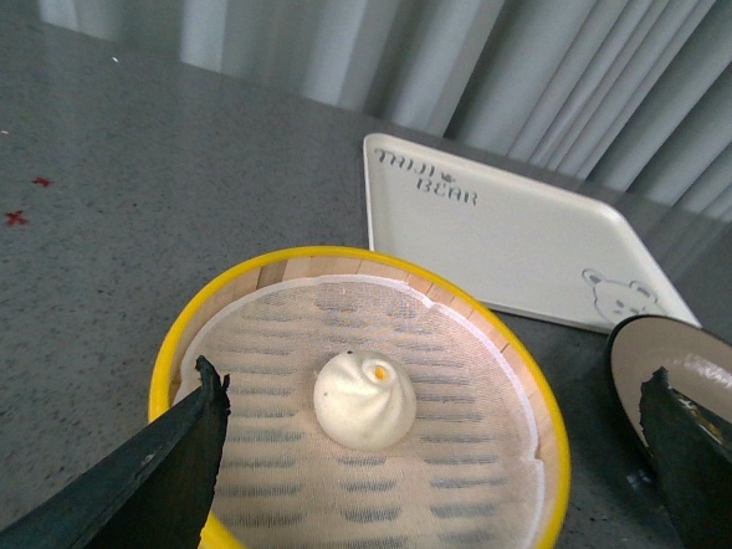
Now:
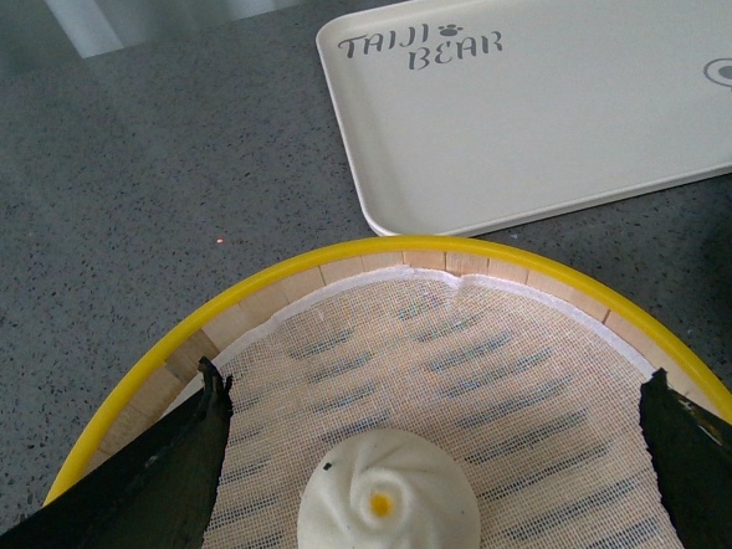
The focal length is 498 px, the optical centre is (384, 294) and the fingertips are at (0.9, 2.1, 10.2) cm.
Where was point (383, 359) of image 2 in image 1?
[372, 329]
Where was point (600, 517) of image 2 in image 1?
[470, 446]
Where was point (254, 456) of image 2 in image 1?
[284, 346]
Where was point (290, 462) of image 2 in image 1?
[306, 357]
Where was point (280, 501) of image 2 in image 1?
[296, 374]
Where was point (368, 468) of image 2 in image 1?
[374, 358]
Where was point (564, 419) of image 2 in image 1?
[464, 396]
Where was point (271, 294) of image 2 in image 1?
[327, 263]
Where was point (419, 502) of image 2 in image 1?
[397, 382]
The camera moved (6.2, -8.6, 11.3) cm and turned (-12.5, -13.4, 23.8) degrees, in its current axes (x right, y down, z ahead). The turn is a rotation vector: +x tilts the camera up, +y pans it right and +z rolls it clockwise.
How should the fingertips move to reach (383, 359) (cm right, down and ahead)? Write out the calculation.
Same point in image 1: (372, 329)
Lens distortion: small
Without the rotation = (372, 329) rotated by (12.5, 13.4, -23.8) degrees = (480, 199)
Parallax in y = 199 - 359 = -160 px
Pixels from centre = 199 - 294 = -95 px
Depth = (focal length * move down - pixels from centre * move ahead) / parallax = (498 * (-8.6) - (-95) * 11.3) / (-160) = (-4282.8 - (-1073.5)) / (-160) = -3209.3 / (-160) = 20.1 cm
Right of the camera = (x - centre x) * depth / focal length = (383 - 384) * 20.1 / 498 = 0.0 cm
Down from the camera = (y - centre y) * depth / focal length = (359 - 294) * 20.1 / 498 = 2.6 cm
From the fingertips = (right, down, depth) - fingertips = (0.0, 2.6, 20.1) - (0.9, 2.1, 10.2) = (-0.9, 0.5, 9.9) cm
Would closing now pinch that exact spot? no
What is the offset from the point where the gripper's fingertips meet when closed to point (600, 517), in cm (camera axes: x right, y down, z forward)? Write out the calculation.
Same point in image 1: (470, 446)
Lens distortion: small
Without the rotation = (470, 446) rotated by (12.5, 13.4, -23.8) degrees = (625, 269)
Parallax in y = 269 - 517 = -248 px
Pixels from centre = 269 - 294 = -25 px
Depth = (focal length * move down - pixels from centre * move ahead) / parallax = (498 * (-8.6) - (-25) * 11.3) / (-248) = (-4282.8 - (-282.5)) / (-248) = -4000.3 / (-248) = 16.1 cm
Right of the camera = (x - centre x) * depth / focal length = (600 - 384) * 16.1 / 498 = 7.0 cm
Down from the camera = (y - centre y) * depth / focal length = (517 - 294) * 16.1 / 498 = 7.2 cm
From the fingertips = (right, down, depth) - fingertips = (7.0, 7.2, 16.1) - (0.9, 2.1, 10.2) = (6.1, 5.1, 5.9) cm
Would closing now pinch that exact spot? no
